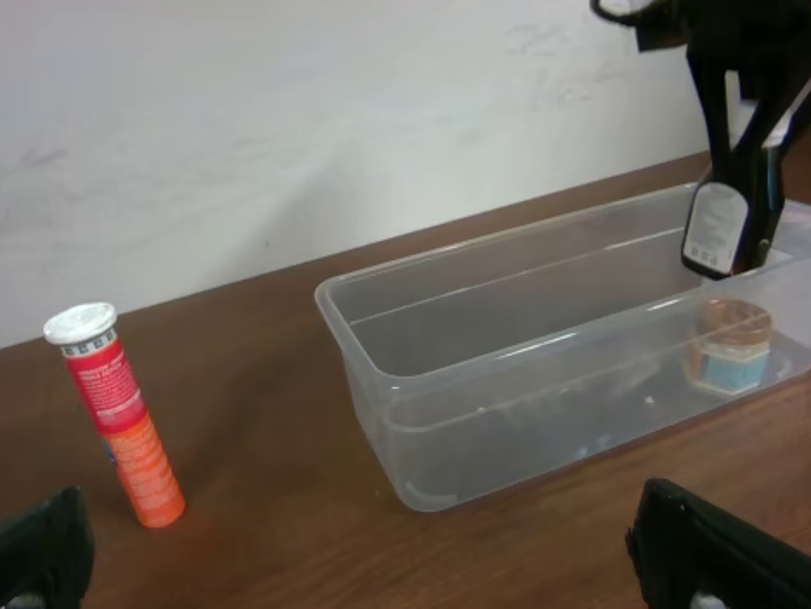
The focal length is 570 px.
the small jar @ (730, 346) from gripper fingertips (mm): 322
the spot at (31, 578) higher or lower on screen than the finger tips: lower
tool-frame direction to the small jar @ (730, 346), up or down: down
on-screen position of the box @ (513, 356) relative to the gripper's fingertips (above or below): above
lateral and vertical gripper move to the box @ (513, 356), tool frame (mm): right: 71, down: 66
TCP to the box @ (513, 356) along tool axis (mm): 165
